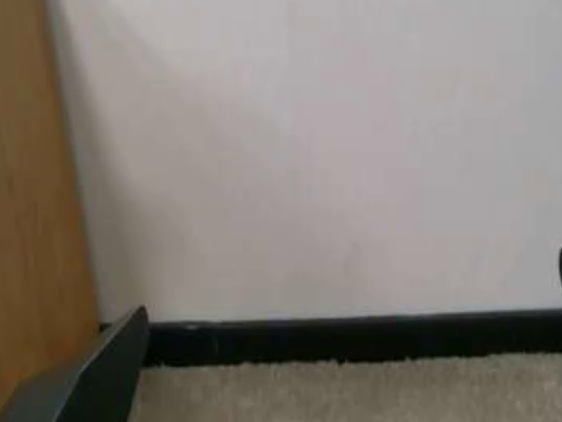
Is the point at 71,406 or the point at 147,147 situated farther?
the point at 147,147

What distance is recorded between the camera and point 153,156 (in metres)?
0.645

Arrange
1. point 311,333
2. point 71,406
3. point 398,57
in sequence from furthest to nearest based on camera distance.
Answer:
point 311,333 → point 398,57 → point 71,406

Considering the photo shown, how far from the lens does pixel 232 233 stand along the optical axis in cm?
67.0

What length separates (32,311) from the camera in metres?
0.569

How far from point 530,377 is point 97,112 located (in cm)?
61.2

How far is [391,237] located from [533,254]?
18.6cm

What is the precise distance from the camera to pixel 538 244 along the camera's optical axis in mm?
634

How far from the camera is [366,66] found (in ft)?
1.915

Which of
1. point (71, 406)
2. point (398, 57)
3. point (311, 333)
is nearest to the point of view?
point (71, 406)

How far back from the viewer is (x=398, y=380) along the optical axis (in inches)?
27.15

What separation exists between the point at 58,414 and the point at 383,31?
52.5 centimetres

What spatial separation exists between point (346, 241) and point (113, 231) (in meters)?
0.301

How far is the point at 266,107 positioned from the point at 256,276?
17.5 cm

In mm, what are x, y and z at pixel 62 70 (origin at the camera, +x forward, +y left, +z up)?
(620, 252, 123)

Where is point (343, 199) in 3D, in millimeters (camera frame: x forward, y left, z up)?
(640, -79, 10)

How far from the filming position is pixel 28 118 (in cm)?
56.2

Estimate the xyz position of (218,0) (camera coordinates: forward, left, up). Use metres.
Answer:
(0.578, 0.068, 0.174)

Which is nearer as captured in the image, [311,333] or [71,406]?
[71,406]

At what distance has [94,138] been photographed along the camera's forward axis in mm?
644

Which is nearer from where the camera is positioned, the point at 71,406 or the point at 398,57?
the point at 71,406

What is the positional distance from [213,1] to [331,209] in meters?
0.232

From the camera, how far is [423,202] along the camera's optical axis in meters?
0.631
